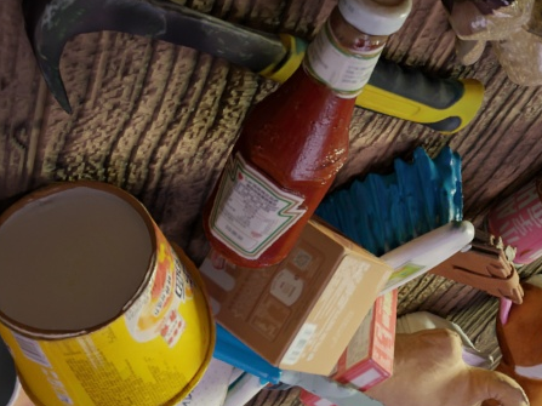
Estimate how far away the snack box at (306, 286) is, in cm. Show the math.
Opposite edges: (209, 252), (349, 343)
Real span ~ 11.6 cm
Span in the image = sqrt((349 - 209)**2 + (343 - 252)**2) = 167 px
Focal length ~ 1110 px
Depth = focal length * real span / span in the image = 1110 * 11.6 / 167 = 77.1 cm
